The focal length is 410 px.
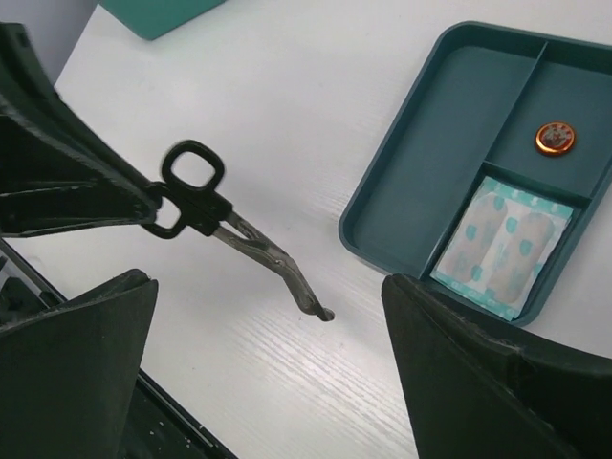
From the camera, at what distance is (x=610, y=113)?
0.318 meters

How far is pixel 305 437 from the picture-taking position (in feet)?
1.137

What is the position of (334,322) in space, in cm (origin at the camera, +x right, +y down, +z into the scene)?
(2.4, 8.0, 35.9)

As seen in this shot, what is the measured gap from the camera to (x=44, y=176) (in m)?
0.202

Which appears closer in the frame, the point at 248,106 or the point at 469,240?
the point at 469,240

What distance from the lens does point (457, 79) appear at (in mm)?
367

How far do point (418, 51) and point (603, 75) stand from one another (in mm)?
144

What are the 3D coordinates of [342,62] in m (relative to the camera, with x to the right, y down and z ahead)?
(0.036, -0.167, 0.414)

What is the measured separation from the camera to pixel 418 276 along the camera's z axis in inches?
12.65

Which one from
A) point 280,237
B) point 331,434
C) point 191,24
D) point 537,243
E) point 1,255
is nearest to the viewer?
point 537,243

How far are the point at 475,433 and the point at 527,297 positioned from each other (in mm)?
250

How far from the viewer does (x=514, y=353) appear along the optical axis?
7.6 centimetres

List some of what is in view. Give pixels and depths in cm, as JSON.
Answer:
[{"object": "scissors", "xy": [207, 206], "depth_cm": 22.9}, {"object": "round orange disc", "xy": [556, 137], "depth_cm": 32.1}, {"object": "dark blue-teal divided tray", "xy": [427, 163], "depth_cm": 36.0}, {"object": "spotted plaster packet", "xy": [504, 244], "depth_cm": 31.8}]

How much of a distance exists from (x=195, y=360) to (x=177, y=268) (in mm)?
98

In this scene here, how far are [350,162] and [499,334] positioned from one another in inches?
12.17

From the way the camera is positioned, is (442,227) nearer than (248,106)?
Yes

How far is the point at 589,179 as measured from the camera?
0.314m

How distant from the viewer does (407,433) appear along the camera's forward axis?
0.320m
